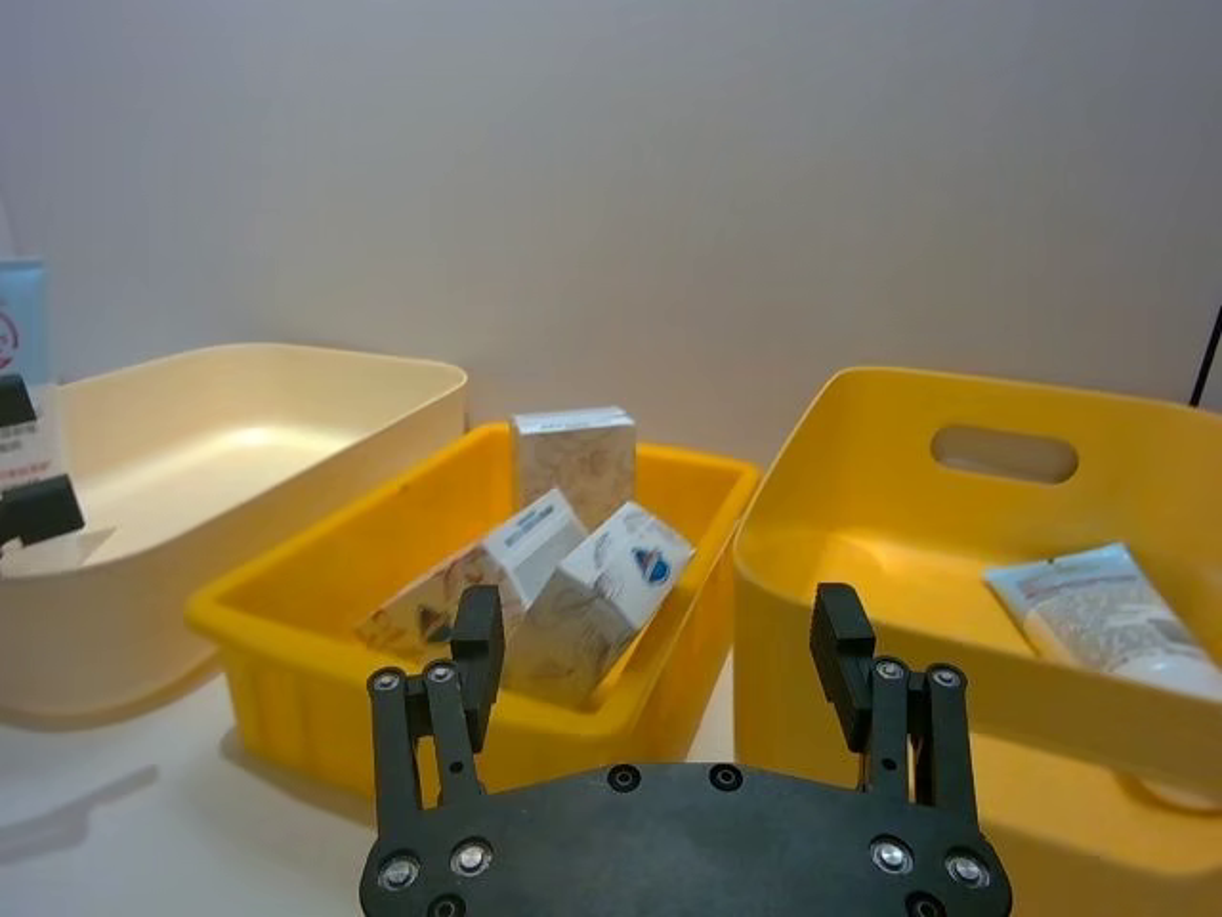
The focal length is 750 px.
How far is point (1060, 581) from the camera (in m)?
0.398
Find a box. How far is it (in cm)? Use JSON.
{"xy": [579, 453], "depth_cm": 38.3}
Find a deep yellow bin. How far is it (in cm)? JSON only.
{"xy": [860, 507], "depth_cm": 48.2}
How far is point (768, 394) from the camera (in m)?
0.491
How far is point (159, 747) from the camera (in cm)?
30.7
